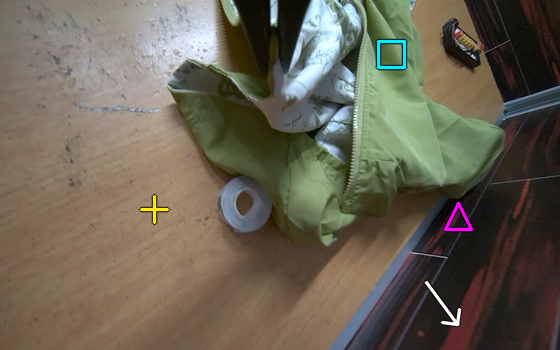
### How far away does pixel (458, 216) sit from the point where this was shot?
Roughly 0.389 metres from the viewpoint.

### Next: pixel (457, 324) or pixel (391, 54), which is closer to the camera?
Pixel (457, 324) is closest.

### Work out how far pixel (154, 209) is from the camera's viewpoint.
Pixel (154, 209) sits about 0.187 metres away.

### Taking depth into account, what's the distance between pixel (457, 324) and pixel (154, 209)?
Roughly 0.360 metres.

